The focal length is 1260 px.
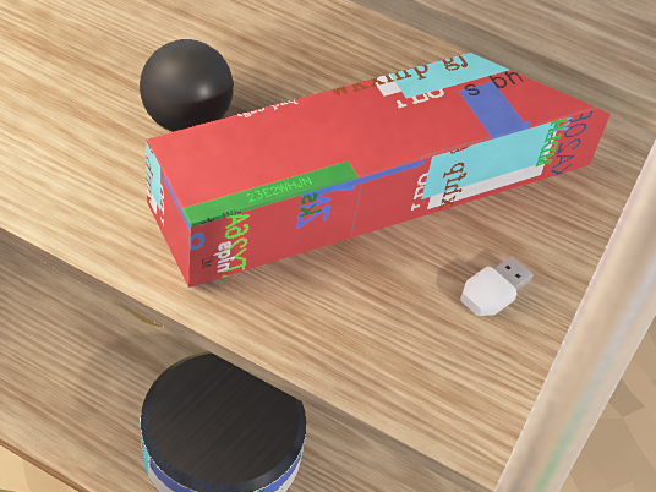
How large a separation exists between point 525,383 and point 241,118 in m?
0.150

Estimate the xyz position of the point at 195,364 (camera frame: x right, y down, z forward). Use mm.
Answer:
(-69, 62, 656)

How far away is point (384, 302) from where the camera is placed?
49.7cm

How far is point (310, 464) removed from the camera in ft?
2.187

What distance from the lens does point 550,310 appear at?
0.504m

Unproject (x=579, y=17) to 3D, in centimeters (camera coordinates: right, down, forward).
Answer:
(6.2, -5.7, 31.8)

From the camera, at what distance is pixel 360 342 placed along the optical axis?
485 millimetres

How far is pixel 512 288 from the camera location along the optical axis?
498 millimetres

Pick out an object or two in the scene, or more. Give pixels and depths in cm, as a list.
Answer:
- ball (186, 85): 51.2 cm
- plug (495, 287): 49.8 cm
- can (219, 438): 63.0 cm
- box (357, 162): 48.9 cm

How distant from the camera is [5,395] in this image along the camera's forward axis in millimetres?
671

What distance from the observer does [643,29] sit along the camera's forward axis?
0.318 m

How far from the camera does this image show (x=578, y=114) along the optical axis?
520 millimetres

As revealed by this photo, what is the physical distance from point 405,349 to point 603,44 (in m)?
0.197
